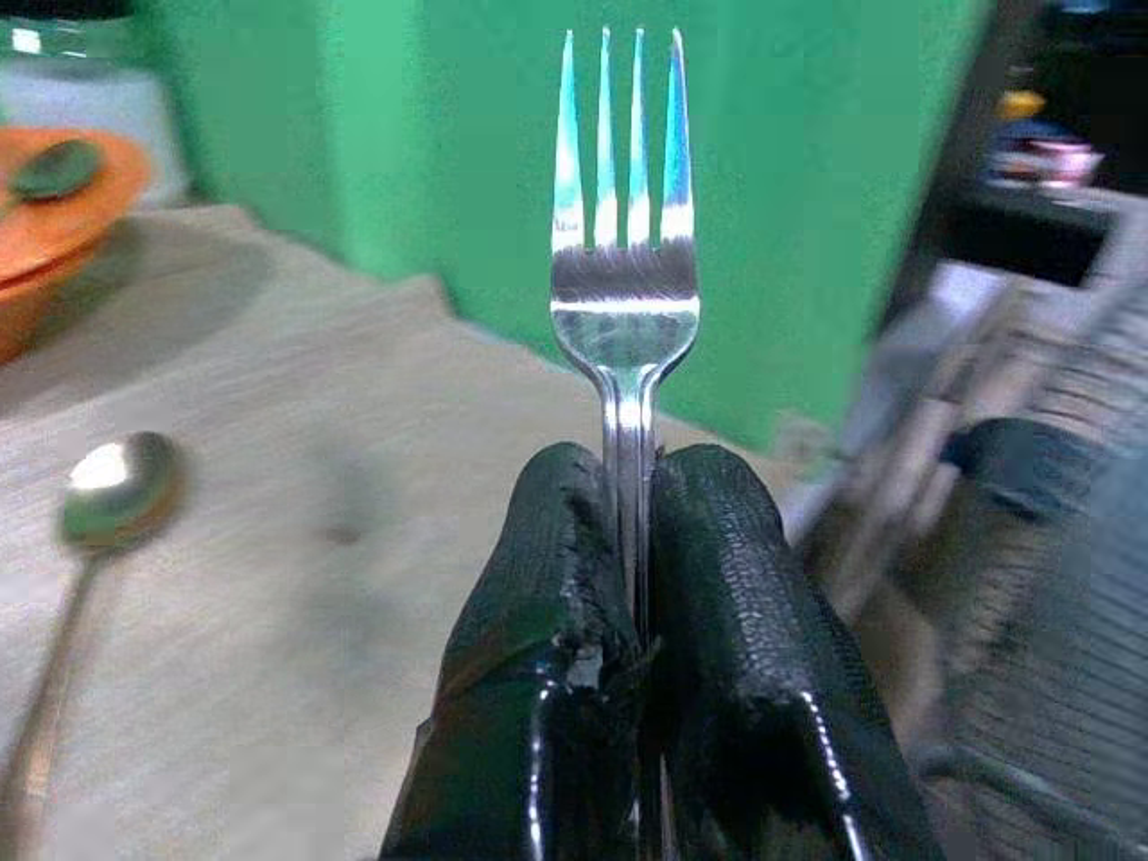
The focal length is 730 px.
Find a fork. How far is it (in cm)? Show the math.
Location: (623, 300)
Edges: (558, 339), (695, 339)
Apparent size = 695 - 558 = 137 px
Real size: about 2.1 cm
Depth = focal length * real size / apparent size = 730 * 2.1 / 137 = 11.2 cm
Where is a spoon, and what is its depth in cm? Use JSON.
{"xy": [126, 488], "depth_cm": 26.2}
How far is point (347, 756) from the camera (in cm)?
19.2
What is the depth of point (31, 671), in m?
0.202
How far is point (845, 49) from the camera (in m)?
0.228
